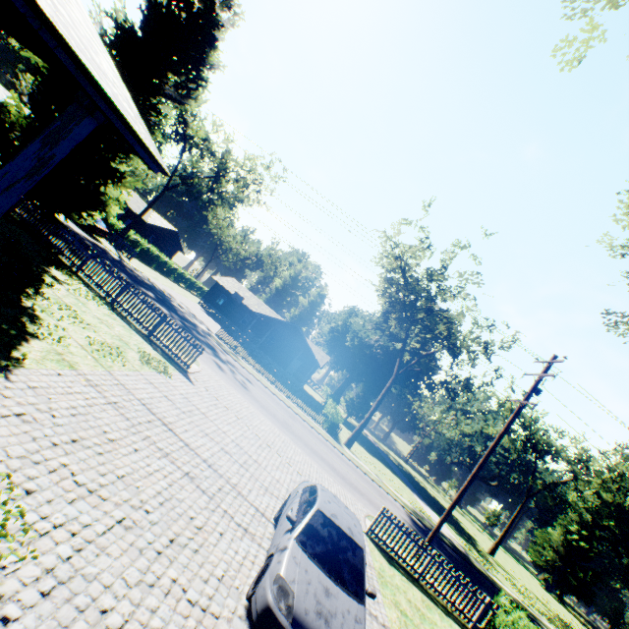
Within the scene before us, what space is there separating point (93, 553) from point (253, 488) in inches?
209

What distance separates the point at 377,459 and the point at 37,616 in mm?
42064

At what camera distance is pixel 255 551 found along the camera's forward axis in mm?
6656

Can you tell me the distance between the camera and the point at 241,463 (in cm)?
994

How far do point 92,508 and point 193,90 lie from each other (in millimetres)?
19026

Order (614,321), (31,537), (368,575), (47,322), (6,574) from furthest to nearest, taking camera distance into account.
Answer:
(614,321)
(368,575)
(47,322)
(31,537)
(6,574)

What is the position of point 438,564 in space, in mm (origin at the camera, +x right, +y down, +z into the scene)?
(4901, 9861, 12398)

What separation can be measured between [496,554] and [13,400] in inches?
2391

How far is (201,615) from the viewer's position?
4547mm

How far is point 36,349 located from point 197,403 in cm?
544

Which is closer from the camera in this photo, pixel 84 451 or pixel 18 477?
pixel 18 477

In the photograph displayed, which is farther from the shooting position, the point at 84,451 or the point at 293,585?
the point at 84,451

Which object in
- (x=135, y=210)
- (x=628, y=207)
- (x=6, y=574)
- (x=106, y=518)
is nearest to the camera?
(x=6, y=574)

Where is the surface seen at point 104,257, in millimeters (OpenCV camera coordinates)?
(-16179, -4433, 24250)

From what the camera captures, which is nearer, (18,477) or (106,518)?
(18,477)

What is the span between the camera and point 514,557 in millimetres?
69312

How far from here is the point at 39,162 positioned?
3.36 m

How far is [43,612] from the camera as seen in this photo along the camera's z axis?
10.8 feet

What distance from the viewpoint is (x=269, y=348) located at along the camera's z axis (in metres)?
46.4

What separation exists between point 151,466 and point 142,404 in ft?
8.12

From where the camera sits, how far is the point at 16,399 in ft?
18.2

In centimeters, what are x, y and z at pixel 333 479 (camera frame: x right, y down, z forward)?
(99, 851, 1627)

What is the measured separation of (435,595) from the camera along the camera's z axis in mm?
12242
